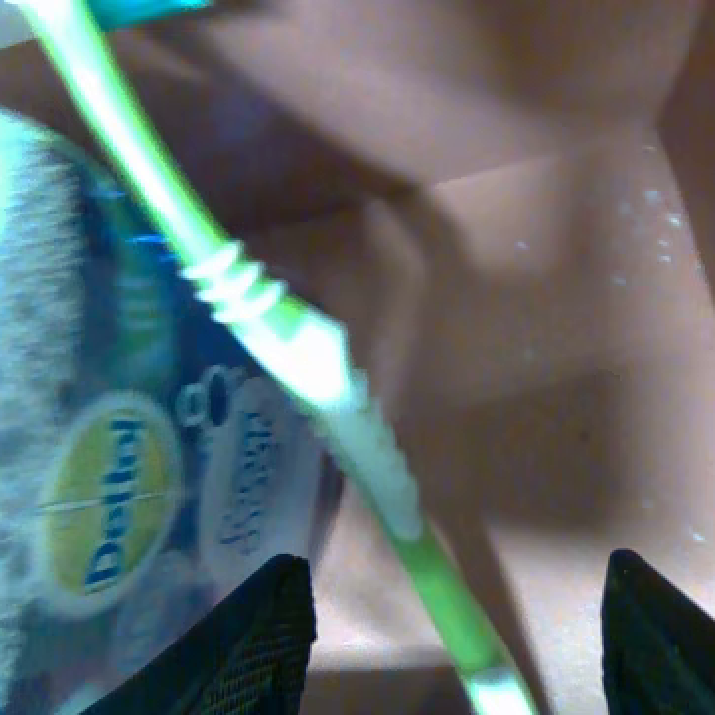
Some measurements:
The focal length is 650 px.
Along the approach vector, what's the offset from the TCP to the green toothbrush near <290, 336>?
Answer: 0.6cm.
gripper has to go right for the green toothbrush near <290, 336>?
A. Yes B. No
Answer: B
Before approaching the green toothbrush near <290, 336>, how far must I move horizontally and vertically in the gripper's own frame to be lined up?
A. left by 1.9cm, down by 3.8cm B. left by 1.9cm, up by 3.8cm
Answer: B
